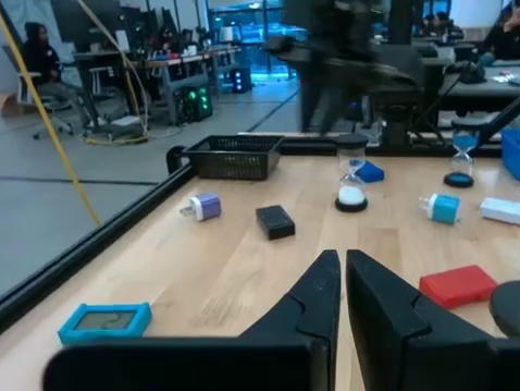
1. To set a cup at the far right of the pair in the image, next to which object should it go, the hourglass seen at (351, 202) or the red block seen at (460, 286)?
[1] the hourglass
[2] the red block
[2] the red block
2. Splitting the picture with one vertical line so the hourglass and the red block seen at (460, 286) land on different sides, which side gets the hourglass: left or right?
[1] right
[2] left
[2] left
